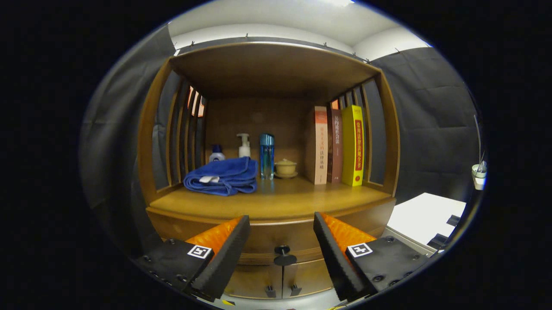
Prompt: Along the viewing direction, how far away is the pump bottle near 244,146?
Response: 0.52 m.

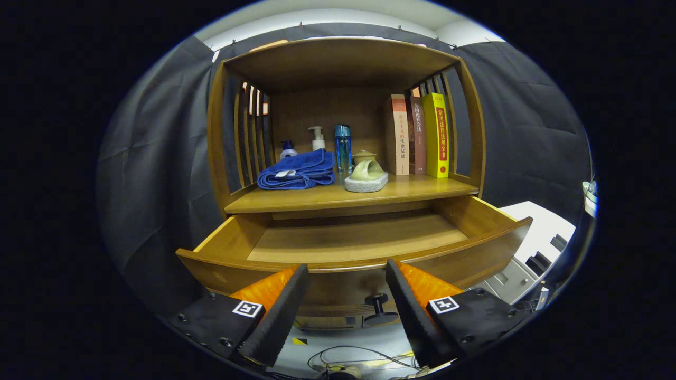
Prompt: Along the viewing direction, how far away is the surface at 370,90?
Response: 0.54 m.

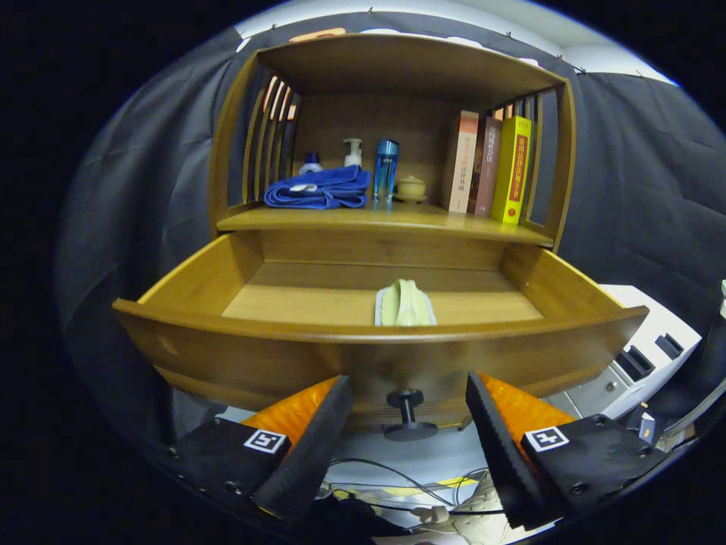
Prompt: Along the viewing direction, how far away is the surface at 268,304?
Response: 0.36 m.

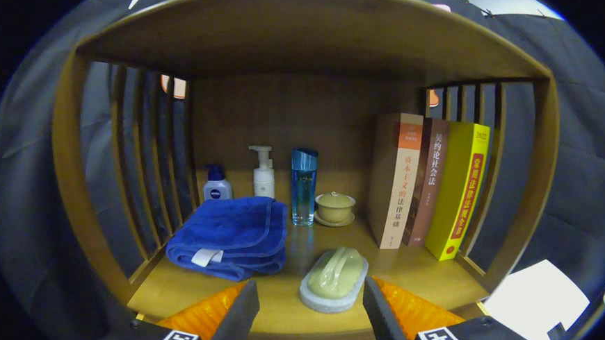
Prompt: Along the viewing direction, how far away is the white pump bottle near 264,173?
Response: 0.48 m.

